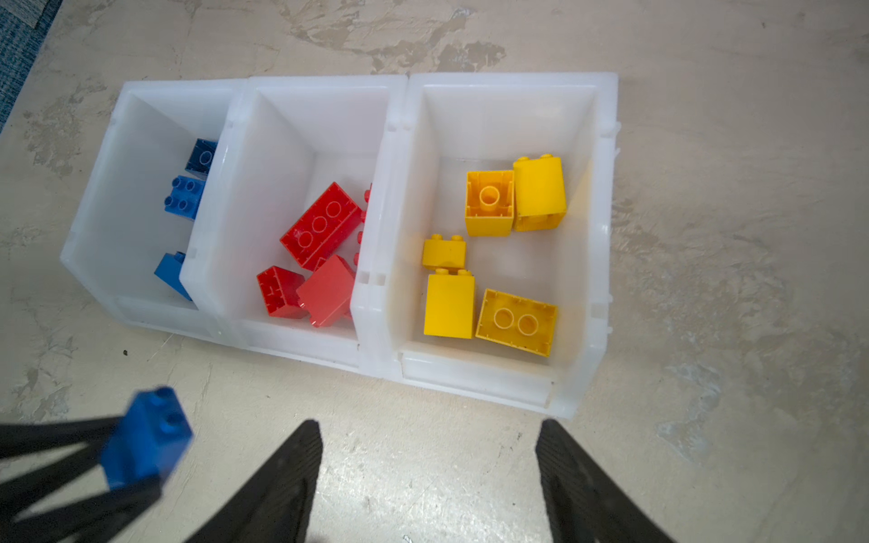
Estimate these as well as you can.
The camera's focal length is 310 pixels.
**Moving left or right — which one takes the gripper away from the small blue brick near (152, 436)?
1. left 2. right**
2. right

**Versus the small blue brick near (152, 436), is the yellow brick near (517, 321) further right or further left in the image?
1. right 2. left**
1. right

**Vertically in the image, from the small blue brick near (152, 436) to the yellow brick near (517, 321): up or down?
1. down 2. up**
2. up

